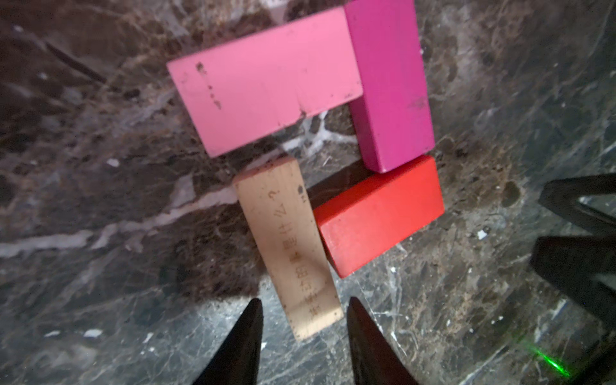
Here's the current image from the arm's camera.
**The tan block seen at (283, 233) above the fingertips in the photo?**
yes

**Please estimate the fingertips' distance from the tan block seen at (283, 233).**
3.5 cm

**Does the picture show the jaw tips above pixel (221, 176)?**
no

